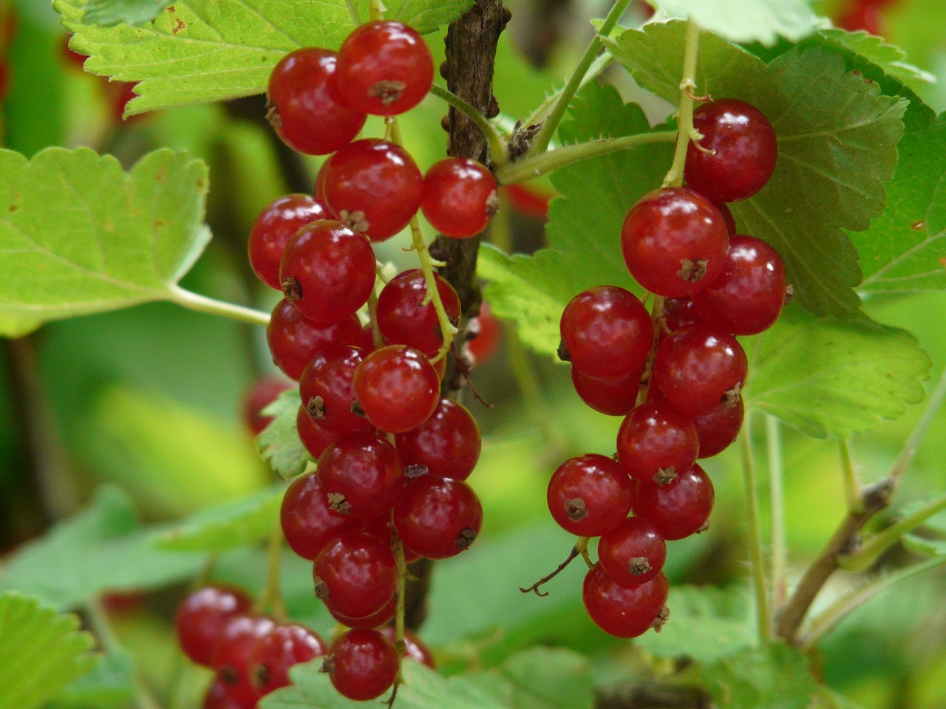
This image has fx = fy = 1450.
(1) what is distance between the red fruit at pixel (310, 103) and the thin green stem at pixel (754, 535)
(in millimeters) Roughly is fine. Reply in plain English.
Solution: It's about 77 mm.
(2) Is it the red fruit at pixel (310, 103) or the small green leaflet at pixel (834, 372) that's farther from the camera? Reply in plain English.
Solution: Farther: the small green leaflet
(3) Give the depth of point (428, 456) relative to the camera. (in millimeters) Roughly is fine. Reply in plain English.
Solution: Somewhere near 129 mm.
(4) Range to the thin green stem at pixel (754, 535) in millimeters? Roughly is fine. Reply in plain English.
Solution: The depth is 167 mm.
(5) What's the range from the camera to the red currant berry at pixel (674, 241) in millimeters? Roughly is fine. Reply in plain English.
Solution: 119 mm from the camera.
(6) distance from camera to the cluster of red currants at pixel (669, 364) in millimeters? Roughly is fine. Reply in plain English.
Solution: Close to 125 mm.
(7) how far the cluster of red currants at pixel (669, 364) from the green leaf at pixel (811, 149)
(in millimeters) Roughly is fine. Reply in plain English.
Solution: My estimate is 25 mm.
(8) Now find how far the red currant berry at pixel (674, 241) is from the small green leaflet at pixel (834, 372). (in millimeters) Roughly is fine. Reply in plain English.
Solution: 44 mm
